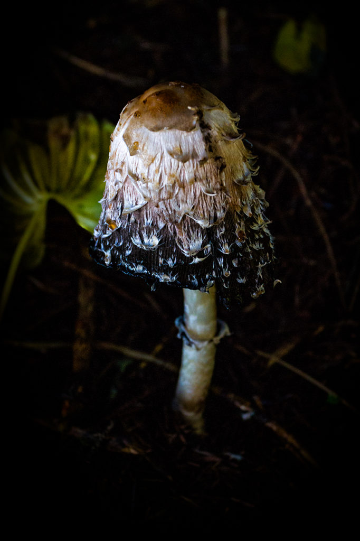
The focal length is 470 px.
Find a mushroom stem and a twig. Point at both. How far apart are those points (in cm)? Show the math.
Mushroom stem: pixel (196, 355), depth ≈ 17.0 cm
Twig: pixel (313, 213), depth ≈ 21.8 cm
Difference across the image ≈ 8.0 cm
Depth difference = 21.8 - 17.0 = 4.8 cm
Distance = √(difference across the image² + depth difference²) = √(8.0² + 4.8²) = 9.3 cm
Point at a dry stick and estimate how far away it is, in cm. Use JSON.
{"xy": [172, 368], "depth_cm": 19.9}
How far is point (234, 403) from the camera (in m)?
0.192
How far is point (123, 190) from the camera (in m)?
0.131
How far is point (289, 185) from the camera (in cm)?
23.1
